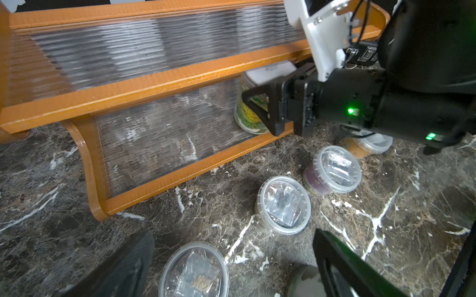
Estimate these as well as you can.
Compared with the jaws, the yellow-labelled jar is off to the right.
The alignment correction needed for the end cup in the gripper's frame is four centimetres to the left and ten centimetres down.
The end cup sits seventeen centimetres from the camera.
